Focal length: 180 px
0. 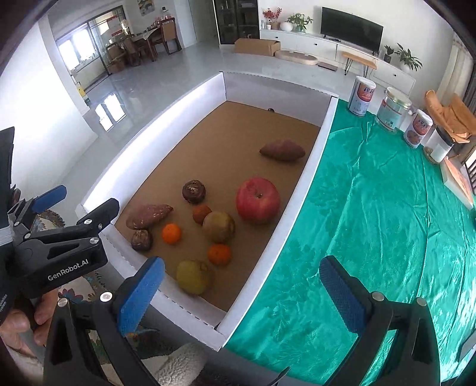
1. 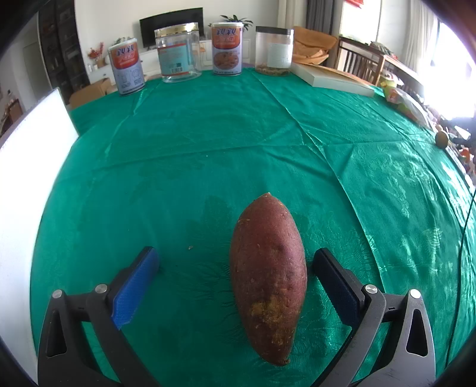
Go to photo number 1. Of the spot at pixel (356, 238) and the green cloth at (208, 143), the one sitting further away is the green cloth at (208, 143).
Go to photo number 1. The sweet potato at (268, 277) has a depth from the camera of 73 mm.
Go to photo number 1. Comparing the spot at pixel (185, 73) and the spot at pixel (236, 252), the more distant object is the spot at pixel (185, 73).
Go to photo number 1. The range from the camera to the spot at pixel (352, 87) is 308 mm.
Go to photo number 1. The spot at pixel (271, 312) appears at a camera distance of 66 mm.
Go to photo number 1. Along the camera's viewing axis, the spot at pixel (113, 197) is 139 mm out.
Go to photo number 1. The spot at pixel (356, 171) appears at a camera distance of 160 mm.
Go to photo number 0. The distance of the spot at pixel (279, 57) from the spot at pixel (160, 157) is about 2587 mm.
